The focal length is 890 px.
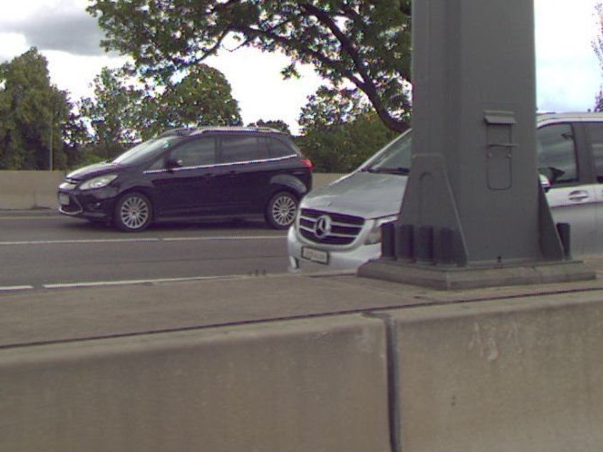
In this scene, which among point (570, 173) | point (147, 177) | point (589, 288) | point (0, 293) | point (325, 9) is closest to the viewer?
point (589, 288)

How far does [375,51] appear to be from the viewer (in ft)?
91.6

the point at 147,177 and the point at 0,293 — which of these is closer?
the point at 0,293

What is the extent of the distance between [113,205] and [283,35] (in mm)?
15418

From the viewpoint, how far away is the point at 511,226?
187 inches

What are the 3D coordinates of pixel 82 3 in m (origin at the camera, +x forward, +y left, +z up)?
(27.59, 7.02, 6.85)

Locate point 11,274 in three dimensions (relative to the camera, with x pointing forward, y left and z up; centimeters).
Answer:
(872, 291, -49)

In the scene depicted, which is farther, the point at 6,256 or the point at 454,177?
the point at 6,256

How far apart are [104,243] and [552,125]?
572 centimetres

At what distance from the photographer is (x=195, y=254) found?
36.0 feet

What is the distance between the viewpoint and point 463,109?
174 inches

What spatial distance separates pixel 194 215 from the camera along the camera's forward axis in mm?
15736

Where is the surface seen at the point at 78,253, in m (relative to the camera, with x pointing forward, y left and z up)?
(10.58, 2.69, -0.32)

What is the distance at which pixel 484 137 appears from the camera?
14.8ft

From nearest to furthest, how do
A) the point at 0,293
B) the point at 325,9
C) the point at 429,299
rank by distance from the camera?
1. the point at 429,299
2. the point at 0,293
3. the point at 325,9

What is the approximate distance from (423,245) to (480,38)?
1.02m

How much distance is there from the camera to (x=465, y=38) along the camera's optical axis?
4.53m

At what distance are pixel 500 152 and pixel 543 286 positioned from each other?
730mm

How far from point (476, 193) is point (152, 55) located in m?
26.4

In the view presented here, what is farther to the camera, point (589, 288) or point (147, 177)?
point (147, 177)

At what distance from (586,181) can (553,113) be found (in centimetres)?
97

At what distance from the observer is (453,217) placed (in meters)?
4.42

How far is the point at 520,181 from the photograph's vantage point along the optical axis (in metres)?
4.73
